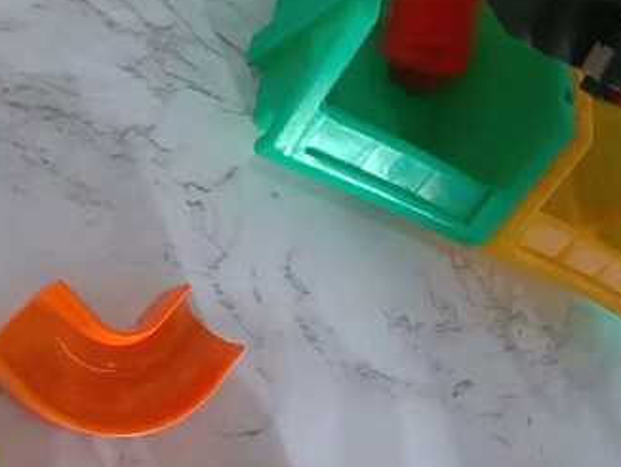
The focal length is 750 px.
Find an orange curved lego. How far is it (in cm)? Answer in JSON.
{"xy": [94, 378], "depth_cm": 23.3}
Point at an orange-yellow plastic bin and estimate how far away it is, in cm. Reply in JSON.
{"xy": [620, 220], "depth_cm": 40.4}
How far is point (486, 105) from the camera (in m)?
0.348
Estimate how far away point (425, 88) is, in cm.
37.3
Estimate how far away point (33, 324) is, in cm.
23.1
